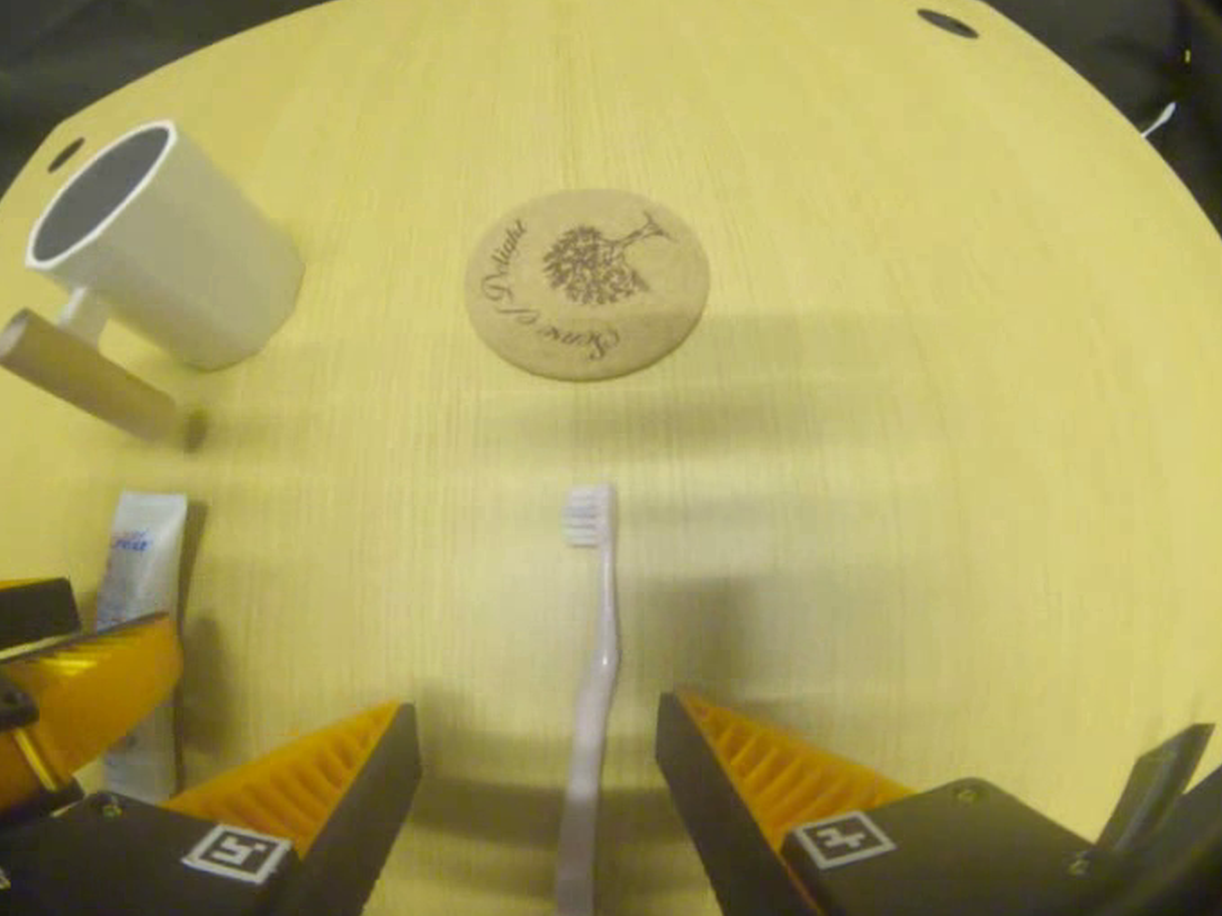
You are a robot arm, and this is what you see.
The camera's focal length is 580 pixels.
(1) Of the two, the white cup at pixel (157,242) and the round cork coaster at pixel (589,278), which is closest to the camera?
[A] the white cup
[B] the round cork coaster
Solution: [A]
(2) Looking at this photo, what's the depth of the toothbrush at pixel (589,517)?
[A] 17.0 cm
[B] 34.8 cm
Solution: [A]
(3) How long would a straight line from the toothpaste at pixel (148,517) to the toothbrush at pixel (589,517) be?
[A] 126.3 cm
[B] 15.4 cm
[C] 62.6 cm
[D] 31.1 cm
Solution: [B]
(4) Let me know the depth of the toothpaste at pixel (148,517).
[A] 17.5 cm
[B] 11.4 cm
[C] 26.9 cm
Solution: [A]
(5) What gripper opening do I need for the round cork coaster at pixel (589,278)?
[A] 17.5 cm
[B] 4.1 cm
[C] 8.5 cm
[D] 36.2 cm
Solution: [C]
